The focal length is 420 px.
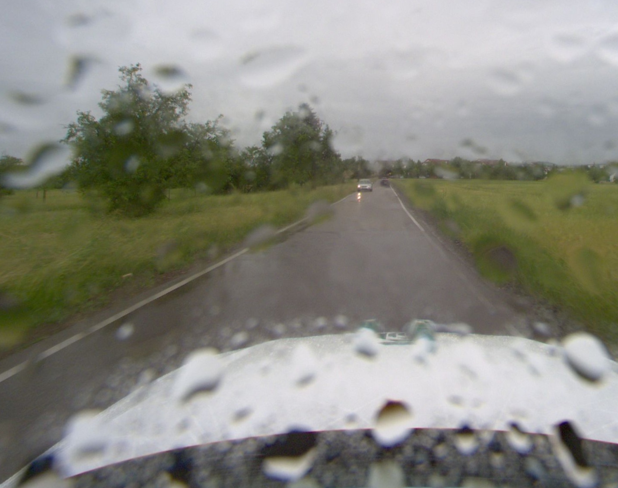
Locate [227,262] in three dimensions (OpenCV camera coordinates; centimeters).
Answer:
(-149, 31, 876)

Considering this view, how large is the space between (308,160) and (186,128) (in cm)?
2907

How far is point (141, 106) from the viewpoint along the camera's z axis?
1484cm

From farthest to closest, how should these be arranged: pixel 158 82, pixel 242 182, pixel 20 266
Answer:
pixel 242 182 > pixel 158 82 > pixel 20 266

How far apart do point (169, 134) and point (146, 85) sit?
3.17 m

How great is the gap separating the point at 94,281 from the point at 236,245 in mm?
4297

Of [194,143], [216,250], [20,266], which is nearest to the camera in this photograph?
[20,266]

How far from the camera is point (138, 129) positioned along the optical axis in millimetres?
14968

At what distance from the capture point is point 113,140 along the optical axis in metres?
15.4

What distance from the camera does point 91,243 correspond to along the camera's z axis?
8.39 m

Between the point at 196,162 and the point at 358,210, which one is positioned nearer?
the point at 196,162

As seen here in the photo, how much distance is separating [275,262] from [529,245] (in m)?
4.72

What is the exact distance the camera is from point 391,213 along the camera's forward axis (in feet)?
59.2

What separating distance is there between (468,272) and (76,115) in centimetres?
1389

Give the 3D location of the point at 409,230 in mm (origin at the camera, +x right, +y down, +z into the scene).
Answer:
(2998, -358, 12252)

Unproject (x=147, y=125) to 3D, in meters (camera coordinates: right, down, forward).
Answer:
(-5.58, -4.20, 15.74)

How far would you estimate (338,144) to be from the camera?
43.8 meters

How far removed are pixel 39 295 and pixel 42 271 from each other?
292 mm

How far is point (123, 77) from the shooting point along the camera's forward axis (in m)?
15.1

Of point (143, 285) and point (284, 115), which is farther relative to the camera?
point (284, 115)

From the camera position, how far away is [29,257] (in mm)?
6819

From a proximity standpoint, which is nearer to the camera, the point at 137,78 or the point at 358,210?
the point at 137,78

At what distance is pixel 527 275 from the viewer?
19.0 ft
